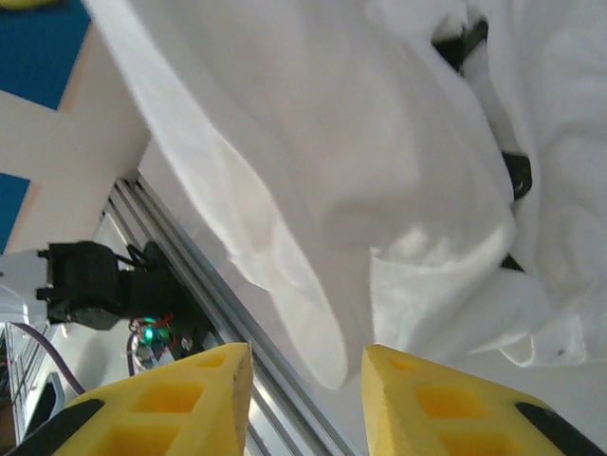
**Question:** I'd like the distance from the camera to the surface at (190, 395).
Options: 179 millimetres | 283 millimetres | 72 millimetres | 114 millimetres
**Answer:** 72 millimetres

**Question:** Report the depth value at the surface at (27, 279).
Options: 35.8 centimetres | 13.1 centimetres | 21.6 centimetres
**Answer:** 35.8 centimetres

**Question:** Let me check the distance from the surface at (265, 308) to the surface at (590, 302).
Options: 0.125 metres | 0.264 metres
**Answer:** 0.264 metres

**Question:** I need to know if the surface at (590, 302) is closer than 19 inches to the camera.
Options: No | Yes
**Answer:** Yes

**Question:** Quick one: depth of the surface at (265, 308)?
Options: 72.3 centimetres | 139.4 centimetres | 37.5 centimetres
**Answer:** 37.5 centimetres

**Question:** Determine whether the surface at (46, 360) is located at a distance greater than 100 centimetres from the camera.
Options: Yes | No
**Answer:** No

